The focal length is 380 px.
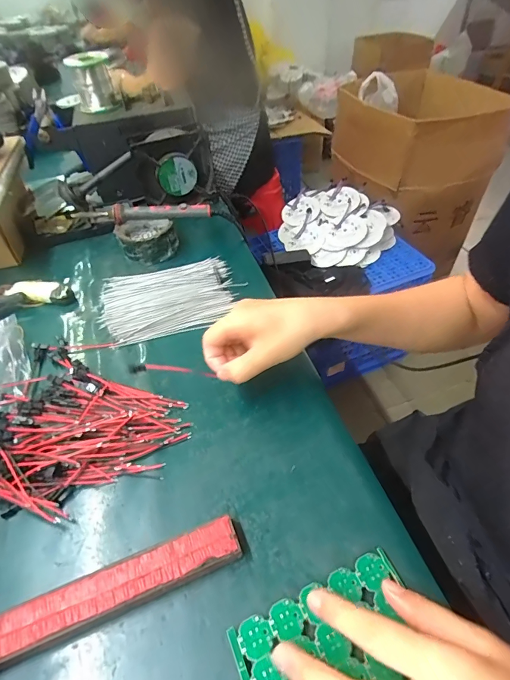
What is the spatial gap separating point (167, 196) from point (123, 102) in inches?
6.16

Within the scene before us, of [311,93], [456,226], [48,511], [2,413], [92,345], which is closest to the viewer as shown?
[48,511]

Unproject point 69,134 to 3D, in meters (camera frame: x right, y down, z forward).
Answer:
(-0.279, -0.309, 0.574)

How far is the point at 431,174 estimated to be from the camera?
114.0 centimetres

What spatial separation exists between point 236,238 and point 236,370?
12.52 inches

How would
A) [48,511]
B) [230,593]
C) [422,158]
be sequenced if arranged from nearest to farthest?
[230,593] → [48,511] → [422,158]

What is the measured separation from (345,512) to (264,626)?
9.8 centimetres

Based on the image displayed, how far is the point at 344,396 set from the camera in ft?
4.02

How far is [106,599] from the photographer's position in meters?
0.26

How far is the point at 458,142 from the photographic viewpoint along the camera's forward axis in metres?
1.12

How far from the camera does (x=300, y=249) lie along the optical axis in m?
1.10

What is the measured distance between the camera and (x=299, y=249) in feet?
3.63

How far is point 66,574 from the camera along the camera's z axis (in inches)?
11.35

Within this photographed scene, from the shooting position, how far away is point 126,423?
1.182 ft

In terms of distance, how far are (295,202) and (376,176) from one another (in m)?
0.27

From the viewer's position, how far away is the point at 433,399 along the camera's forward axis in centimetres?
118.9

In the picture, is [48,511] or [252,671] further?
[48,511]

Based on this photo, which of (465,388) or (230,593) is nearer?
(230,593)

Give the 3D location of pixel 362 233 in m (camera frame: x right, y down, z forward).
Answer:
(0.303, -0.301, 1.077)

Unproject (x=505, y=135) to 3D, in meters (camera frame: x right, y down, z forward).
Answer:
(0.747, -0.610, 1.140)

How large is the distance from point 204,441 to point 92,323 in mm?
220

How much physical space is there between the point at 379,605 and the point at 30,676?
0.764 feet
